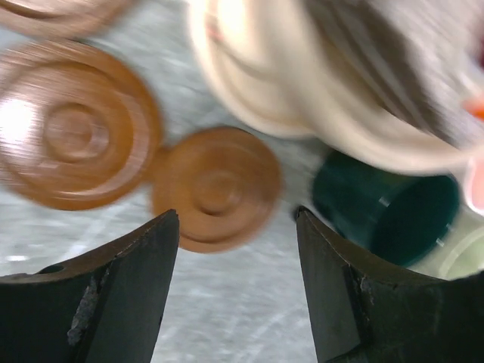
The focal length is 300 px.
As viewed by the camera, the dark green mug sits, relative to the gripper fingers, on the right.
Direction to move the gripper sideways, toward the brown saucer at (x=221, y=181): left.
